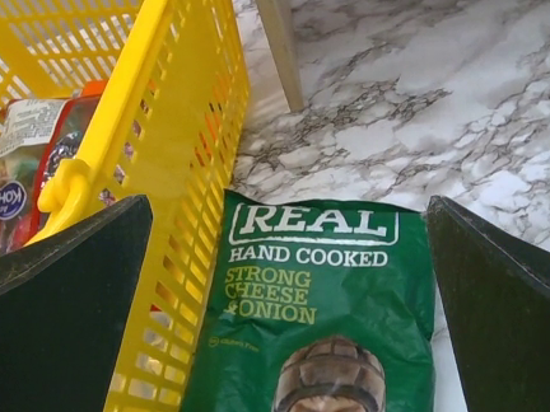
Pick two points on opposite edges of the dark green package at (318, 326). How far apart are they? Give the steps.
Physical size: about 16.2 cm
Opposite edges: (205, 318), (430, 335)
Size in the image = sqrt((430 - 205)^2 + (335 - 318)^2) = 226 px
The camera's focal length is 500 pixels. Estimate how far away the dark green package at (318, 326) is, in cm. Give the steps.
Distance from the camera = focal length * physical size / size in the image = 500 * 16.2 / 226 = 35.8 cm
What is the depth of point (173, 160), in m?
0.333
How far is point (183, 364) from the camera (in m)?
0.346
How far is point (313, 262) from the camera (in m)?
0.376
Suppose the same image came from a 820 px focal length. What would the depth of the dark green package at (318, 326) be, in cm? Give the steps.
Distance from the camera = focal length * physical size / size in the image = 820 * 16.2 / 226 = 58.8 cm
